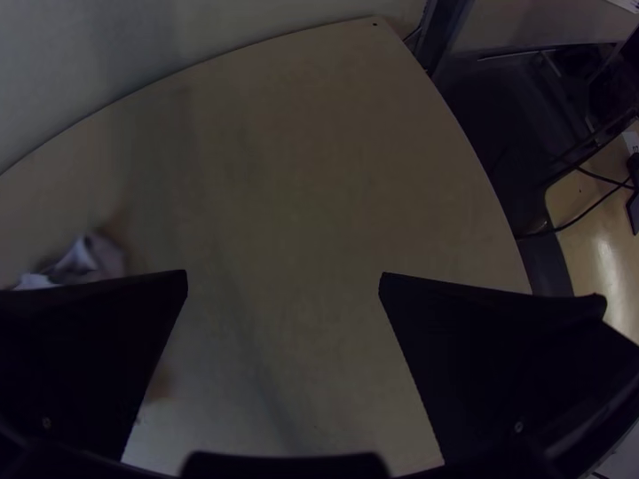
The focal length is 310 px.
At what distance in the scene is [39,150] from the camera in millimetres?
308

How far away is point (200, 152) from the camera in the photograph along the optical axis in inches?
12.53

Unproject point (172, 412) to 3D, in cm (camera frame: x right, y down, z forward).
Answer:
(-15.3, 19.8, 27.0)

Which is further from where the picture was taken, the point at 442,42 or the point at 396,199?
the point at 442,42

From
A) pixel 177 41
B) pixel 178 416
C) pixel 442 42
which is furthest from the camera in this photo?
pixel 442 42

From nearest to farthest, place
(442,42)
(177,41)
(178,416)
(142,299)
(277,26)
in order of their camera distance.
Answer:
(142,299)
(178,416)
(177,41)
(277,26)
(442,42)

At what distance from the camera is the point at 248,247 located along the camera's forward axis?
0.304m

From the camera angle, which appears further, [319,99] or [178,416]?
[319,99]

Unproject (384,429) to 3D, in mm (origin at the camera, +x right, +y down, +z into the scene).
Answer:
(75, 207, 279)

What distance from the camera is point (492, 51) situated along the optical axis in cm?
55.1

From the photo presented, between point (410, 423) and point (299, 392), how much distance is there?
5.06 inches

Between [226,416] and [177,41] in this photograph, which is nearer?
[226,416]

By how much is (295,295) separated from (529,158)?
1.588m

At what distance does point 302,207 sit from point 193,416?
26.0 centimetres

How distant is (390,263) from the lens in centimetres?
30.7

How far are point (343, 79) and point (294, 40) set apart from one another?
9.5 cm

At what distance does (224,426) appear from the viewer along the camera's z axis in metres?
0.272

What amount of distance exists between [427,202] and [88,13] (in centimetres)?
44.3

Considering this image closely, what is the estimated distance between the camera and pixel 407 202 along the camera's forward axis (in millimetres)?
317

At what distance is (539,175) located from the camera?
1.283m

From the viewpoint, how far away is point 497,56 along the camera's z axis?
51.46 inches

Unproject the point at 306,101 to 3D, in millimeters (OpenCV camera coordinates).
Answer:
(-13, -162, 333)

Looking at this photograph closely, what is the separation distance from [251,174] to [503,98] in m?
1.679
